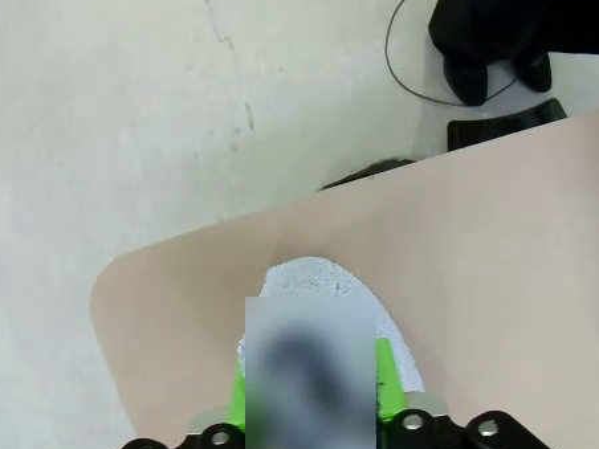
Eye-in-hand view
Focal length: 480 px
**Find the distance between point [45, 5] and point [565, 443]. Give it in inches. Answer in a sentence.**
It's about 54.2 inches.

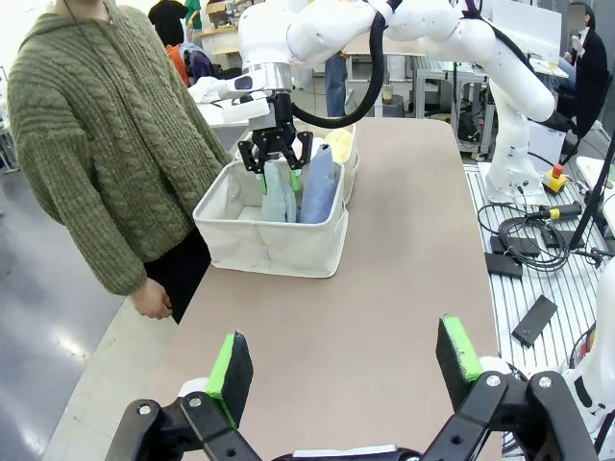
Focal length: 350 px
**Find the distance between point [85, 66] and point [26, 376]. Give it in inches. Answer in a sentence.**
It's about 68.3 inches.

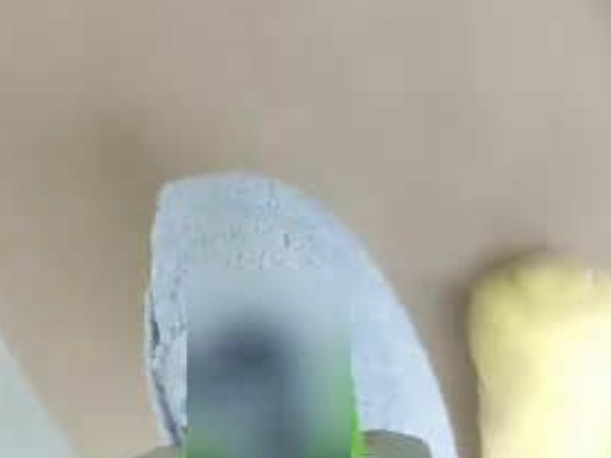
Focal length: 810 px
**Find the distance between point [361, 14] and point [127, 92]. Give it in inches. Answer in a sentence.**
It's about 4.8 inches.

